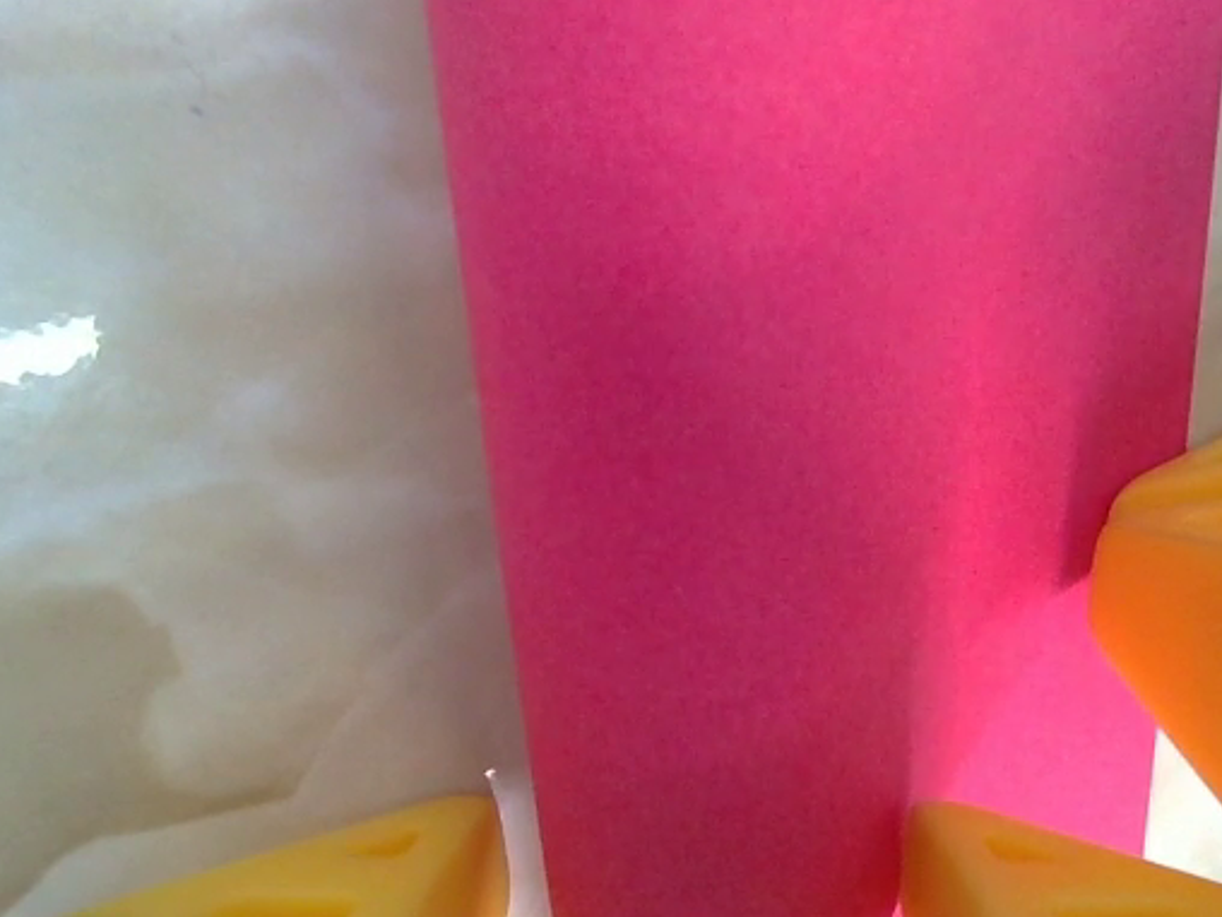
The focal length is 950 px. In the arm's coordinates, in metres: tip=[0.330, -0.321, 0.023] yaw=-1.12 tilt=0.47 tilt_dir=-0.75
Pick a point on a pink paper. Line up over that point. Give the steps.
Pink paper: pixel (833, 198)
Spot straight below the gripper: (704, 842)
Offset right in the picture ≈ 0.012 m
Offset up in the picture ≈ 0.061 m
Picture right, in the arm's axes = (cos(yaw), sin(yaw)) = (cos(-1.12), sin(-1.12)) = (0.436, -0.900)
Picture up, in the arm's axes = (-sin(yaw), cos(yaw)) = (0.900, 0.436)
Move = offset right × picture right + offset up × picture up = 0.012 × (0.436, -0.900) + 0.061 × (0.900, 0.436) = (0.060, 0.016) m
New position = tip + move = (0.330, -0.321) + (0.060, 0.016) = (0.390, -0.305) m
Distance to move = √(0.060² + 0.016²) = 0.062 m
Lined up already (within 0.02 m)? 0.062 ≥ 0.02, so no
